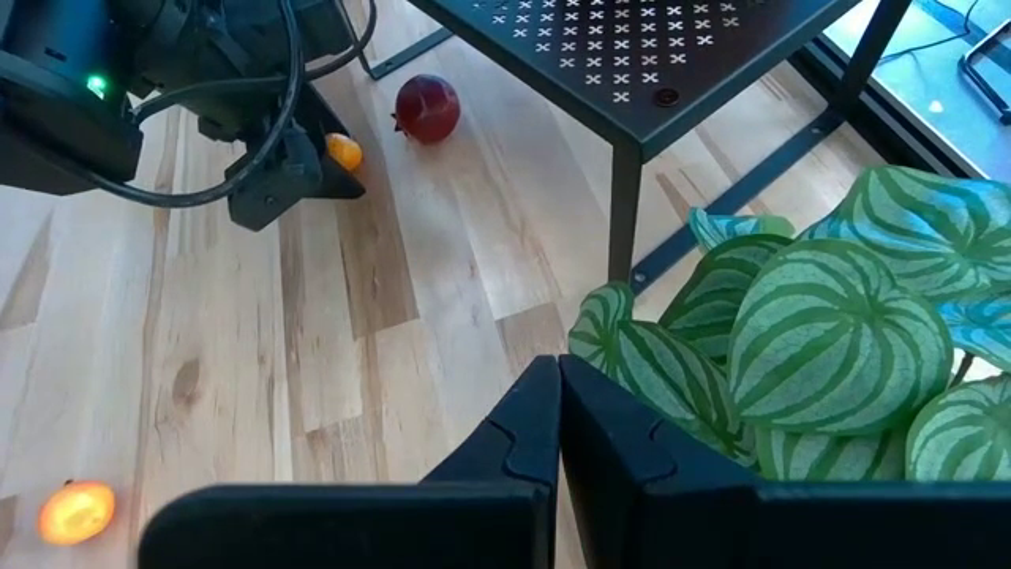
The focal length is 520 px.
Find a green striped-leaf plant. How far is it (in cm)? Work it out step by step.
Position in the image: (841, 339)
Edges: (835, 435), (850, 241)
Size in the image = √((850 - 835)² + (435 - 241)²) = 195 px
Physical size ≈ 5.7 cm
Depth = focal length × physical size / size in the image = 520 × 5.7 / 195 = 15.2 cm
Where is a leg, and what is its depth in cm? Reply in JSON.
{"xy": [626, 160], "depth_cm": 20.3}
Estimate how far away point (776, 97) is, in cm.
37.8
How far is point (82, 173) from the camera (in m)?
0.214
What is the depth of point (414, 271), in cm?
34.2
